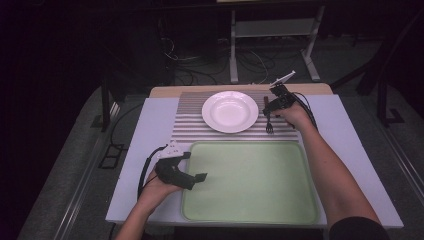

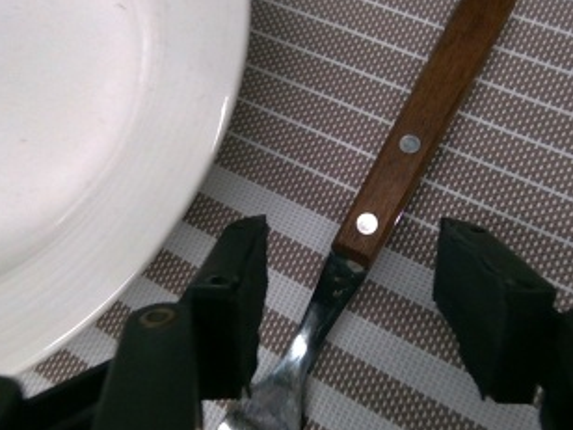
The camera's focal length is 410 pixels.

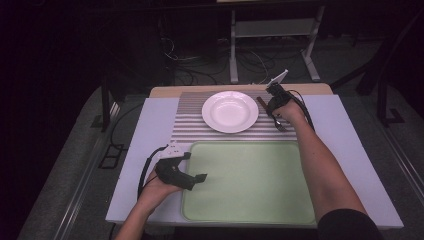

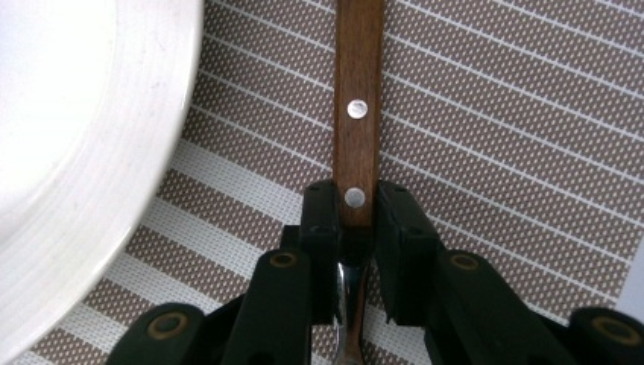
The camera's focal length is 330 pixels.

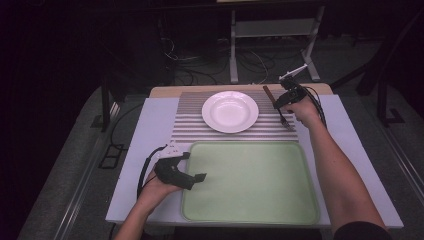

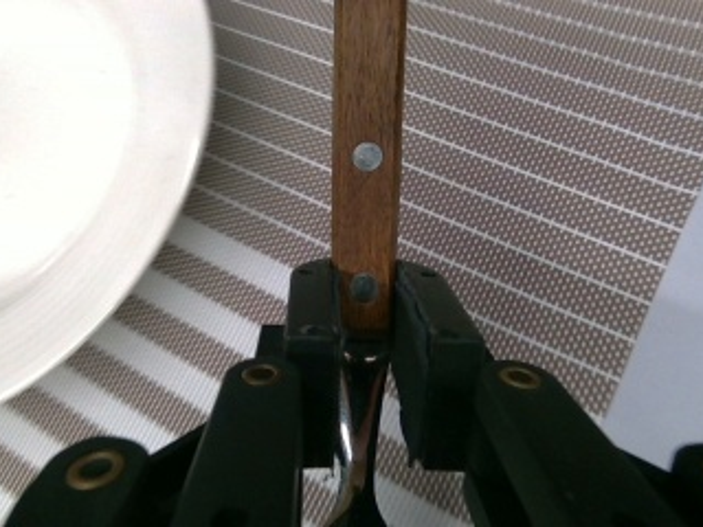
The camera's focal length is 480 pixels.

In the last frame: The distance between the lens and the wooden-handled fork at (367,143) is 0.08 m.
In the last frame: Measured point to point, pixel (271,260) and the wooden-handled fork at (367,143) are 0.09 m apart.
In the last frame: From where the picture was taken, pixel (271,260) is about 0.17 m away.
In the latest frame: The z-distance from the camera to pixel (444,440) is 0.07 m.
